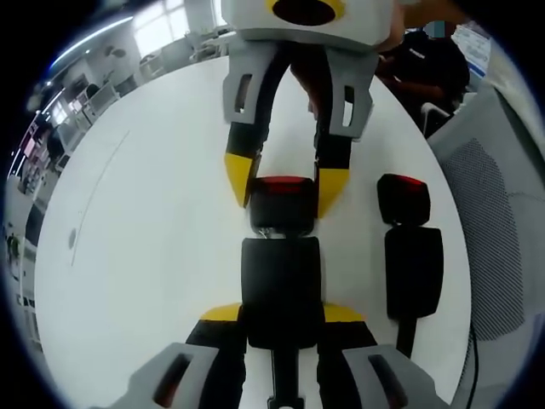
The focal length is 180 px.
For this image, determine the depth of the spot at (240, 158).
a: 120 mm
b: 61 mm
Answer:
a
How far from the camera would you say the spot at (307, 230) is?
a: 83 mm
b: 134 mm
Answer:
b
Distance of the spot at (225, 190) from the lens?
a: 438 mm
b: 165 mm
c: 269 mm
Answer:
b
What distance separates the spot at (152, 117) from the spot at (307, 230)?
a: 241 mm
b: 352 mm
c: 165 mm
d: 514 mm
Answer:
b
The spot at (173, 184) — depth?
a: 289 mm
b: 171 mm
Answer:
b
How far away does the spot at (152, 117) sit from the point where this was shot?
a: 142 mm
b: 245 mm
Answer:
b
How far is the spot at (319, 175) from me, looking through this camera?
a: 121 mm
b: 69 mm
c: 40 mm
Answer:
a
